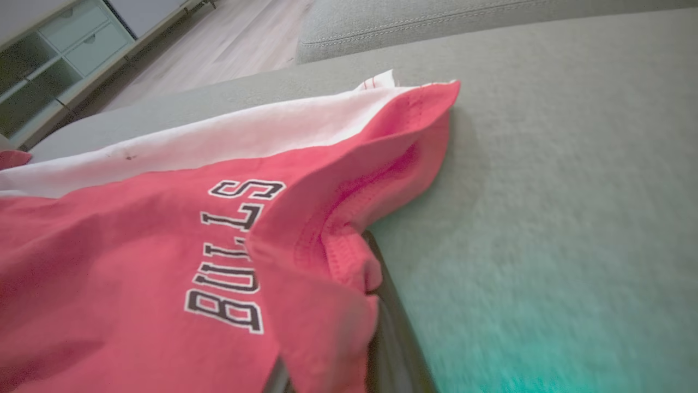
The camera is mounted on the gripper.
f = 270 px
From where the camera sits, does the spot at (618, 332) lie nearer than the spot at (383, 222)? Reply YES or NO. YES
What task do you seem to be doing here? Handling or folding clothing
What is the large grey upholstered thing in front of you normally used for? Sitting on
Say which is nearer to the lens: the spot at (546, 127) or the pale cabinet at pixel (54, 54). spot at (546, 127)
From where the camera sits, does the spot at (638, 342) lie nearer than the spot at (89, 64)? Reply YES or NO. YES
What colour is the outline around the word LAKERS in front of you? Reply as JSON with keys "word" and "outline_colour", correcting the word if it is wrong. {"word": "BULLS", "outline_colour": "white"}
